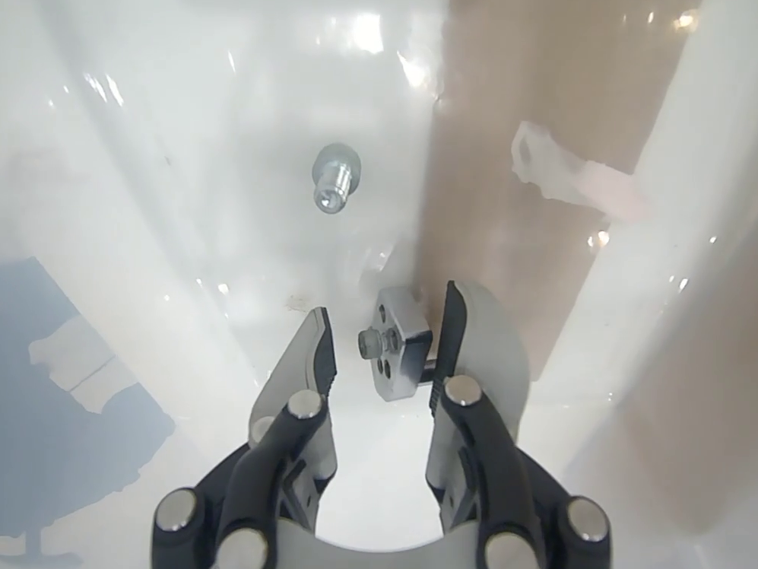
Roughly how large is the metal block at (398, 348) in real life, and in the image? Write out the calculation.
Physical span ~ 3.5 cm
Endpoints: (377, 296), (416, 390)
Span in pixels = sqrt((416 - 377)**2 + (390 - 296)**2) = 102 px
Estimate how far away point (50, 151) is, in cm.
9.3
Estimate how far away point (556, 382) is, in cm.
16.8
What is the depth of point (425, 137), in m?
0.095
